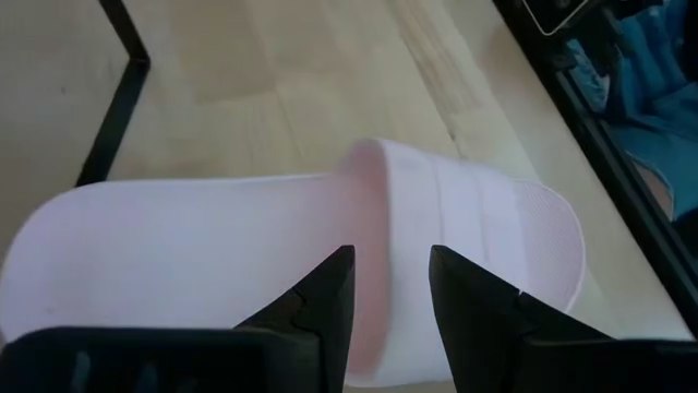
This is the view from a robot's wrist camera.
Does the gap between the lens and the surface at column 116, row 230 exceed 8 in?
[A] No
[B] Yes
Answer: A
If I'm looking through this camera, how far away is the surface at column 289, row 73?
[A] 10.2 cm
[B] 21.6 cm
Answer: B
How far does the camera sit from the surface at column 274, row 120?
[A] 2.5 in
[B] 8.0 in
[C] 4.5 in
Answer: B
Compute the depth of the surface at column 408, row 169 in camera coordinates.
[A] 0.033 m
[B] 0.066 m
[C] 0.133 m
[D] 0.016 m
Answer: C
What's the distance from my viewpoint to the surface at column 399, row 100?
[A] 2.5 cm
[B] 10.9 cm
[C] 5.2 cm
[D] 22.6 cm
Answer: D
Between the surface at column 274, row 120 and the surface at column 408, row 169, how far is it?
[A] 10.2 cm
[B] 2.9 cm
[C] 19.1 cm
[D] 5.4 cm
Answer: A
